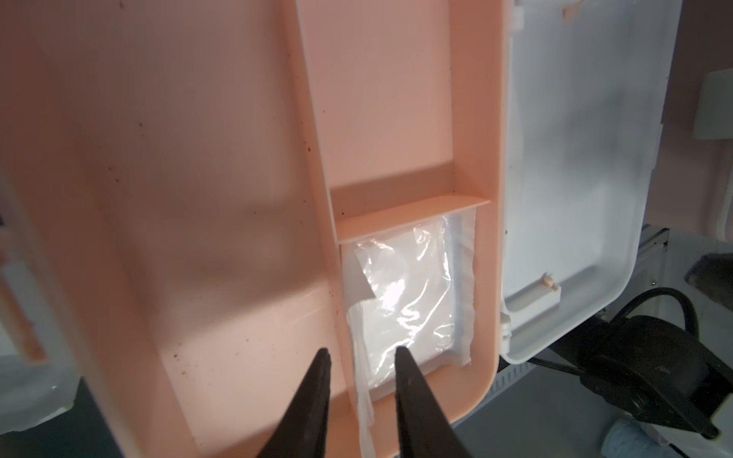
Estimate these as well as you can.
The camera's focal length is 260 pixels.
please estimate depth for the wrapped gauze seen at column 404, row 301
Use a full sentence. The camera sees the wrapped gauze seen at column 404, row 301 at a depth of 5.3 in.
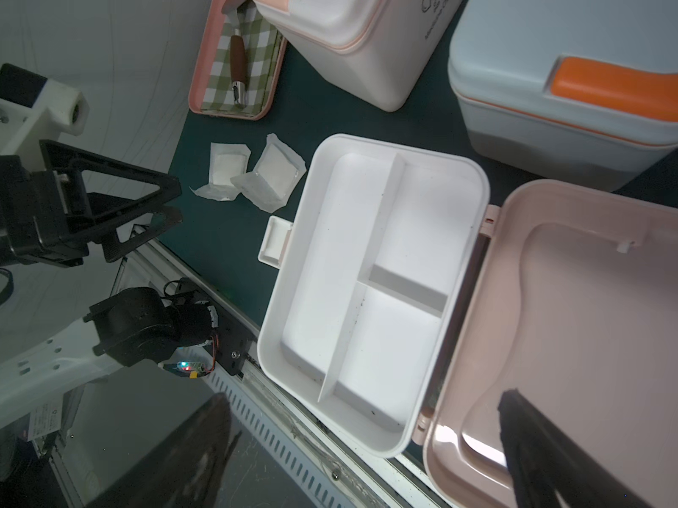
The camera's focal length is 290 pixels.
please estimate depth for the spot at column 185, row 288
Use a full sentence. The camera sees the spot at column 185, row 288 at a depth of 20.8 in.
